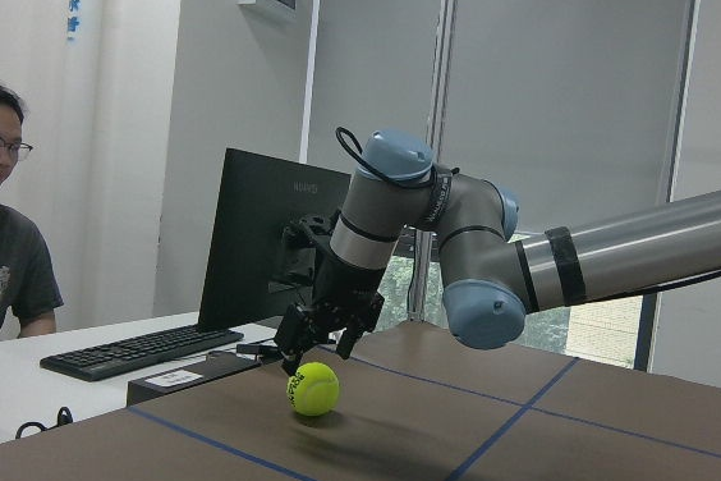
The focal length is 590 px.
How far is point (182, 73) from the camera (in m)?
2.315
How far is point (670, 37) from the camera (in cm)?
232.7
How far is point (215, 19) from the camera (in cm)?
243.6
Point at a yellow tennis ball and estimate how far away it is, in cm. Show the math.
Pixel: (313, 389)
Endpoints: (286, 388), (339, 388)
Size in pixels = 339 - 286 = 53 px
Real size ~ 6.7 cm
Distance = focal length * real size / size in pixels = 590 * 6.7 / 53 = 74.6 cm
